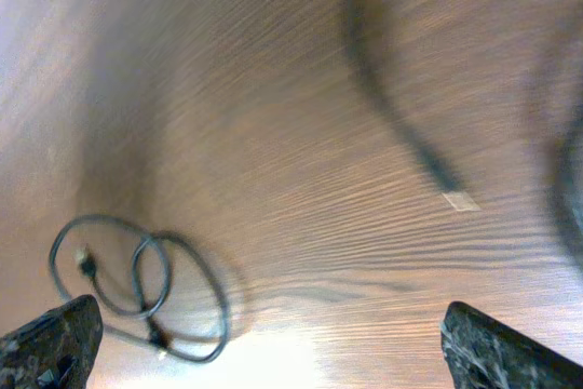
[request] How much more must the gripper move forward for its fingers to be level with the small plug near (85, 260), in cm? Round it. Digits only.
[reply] 27
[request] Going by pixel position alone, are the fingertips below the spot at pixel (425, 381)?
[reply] no
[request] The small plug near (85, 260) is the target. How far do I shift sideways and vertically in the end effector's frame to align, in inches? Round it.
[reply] 9 left and 7 down
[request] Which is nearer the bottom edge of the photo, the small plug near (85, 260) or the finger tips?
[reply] the finger tips
